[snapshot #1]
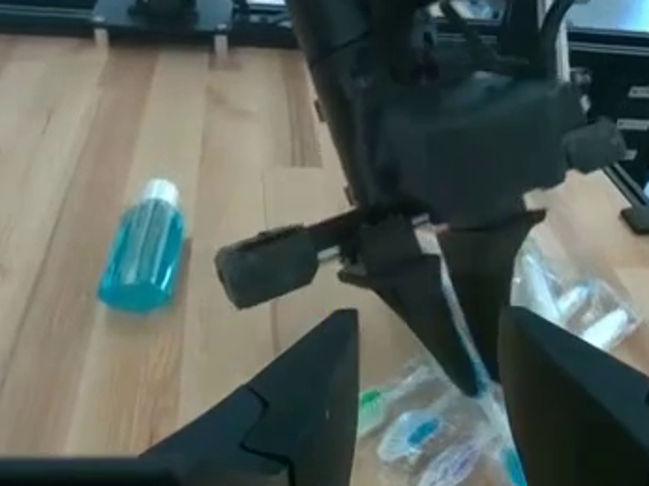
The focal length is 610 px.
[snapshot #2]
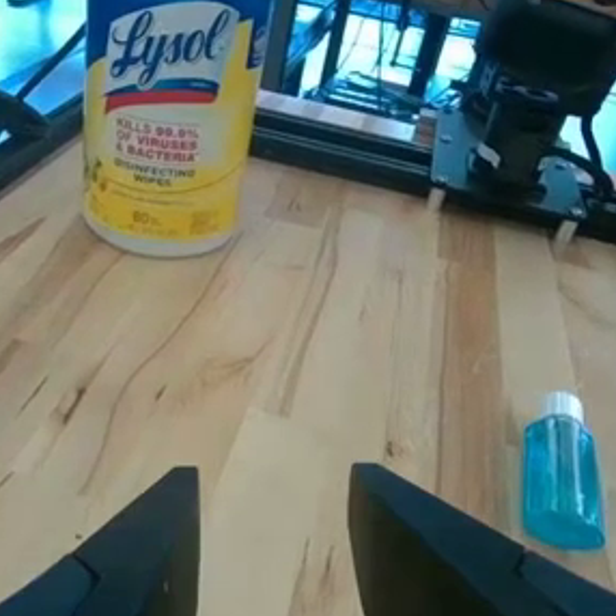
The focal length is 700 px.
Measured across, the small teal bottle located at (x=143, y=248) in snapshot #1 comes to 3.7 cm.
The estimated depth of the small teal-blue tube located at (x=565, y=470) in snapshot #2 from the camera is 32.1 cm.
